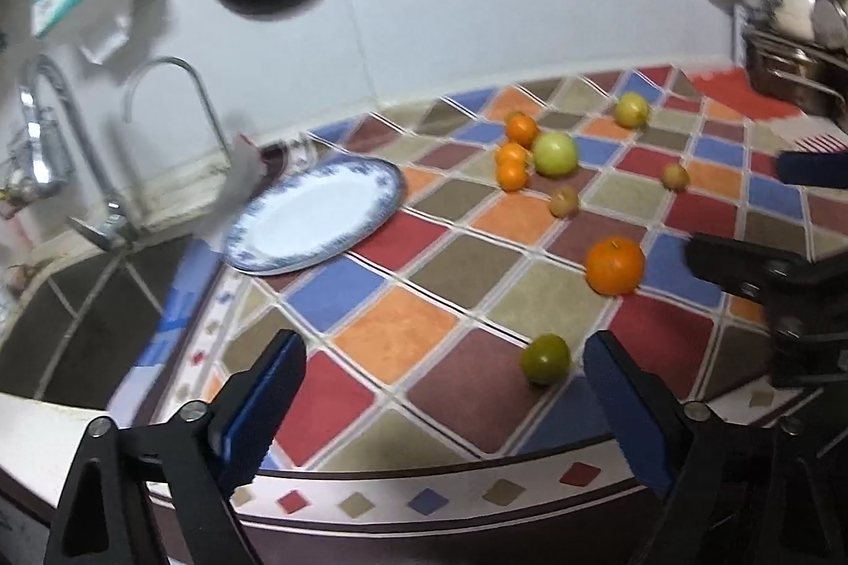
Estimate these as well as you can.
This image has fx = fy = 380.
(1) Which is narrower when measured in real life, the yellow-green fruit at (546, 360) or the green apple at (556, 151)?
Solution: the yellow-green fruit
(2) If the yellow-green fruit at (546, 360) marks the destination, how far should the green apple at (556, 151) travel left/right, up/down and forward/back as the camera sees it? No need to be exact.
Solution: 56 mm left, 143 mm down, 167 mm back
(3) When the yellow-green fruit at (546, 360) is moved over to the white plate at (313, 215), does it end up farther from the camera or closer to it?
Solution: farther
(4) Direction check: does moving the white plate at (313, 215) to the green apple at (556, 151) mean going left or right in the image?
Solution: right
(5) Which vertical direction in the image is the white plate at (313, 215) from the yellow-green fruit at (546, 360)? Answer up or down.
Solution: up
